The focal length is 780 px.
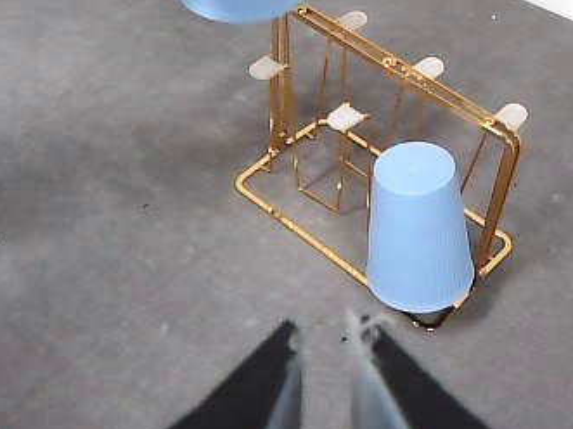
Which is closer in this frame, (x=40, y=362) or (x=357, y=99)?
(x=40, y=362)

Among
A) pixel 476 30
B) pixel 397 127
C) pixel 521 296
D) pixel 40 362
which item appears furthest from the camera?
pixel 476 30

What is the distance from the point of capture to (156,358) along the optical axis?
0.593m

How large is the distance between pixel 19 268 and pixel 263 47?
1.139ft

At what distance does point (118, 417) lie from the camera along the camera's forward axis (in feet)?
1.848

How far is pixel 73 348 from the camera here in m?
0.597

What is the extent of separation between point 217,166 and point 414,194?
26.2 centimetres

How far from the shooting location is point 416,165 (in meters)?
0.524

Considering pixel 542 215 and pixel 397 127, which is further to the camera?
pixel 397 127

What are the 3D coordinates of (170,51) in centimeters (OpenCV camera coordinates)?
(-12.1, -17.2, 82.3)

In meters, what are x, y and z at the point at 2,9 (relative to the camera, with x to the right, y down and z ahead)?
(-0.304, -0.221, 0.858)

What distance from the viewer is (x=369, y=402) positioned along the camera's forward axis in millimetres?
112

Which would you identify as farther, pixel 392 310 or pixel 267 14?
pixel 392 310

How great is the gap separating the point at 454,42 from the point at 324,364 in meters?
0.426

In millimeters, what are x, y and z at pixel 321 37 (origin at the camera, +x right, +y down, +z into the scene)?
(38, -194, 843)

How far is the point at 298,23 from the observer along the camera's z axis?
33.76 inches

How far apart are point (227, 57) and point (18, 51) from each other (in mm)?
211

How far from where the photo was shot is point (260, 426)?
9.2 centimetres

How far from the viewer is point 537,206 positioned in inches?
27.36

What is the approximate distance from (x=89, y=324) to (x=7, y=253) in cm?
10.0

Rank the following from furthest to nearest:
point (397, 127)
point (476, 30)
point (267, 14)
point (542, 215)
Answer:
point (476, 30)
point (397, 127)
point (542, 215)
point (267, 14)

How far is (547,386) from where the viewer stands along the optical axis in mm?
581

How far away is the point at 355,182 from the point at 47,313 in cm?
28.3
